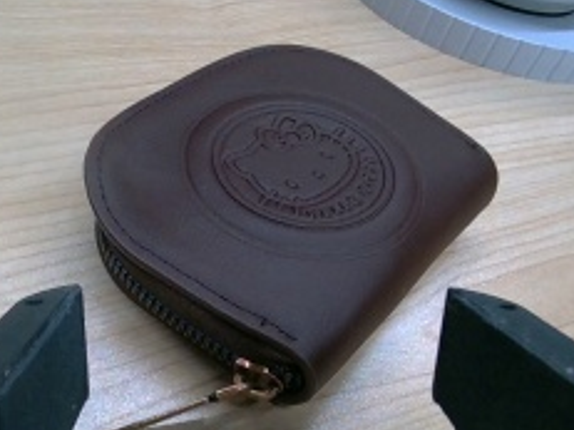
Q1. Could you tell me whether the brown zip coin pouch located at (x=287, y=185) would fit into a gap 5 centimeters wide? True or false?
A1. false

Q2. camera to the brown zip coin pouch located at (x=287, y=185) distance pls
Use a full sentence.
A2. In camera coordinates, the brown zip coin pouch located at (x=287, y=185) has a depth of 5.4 inches.

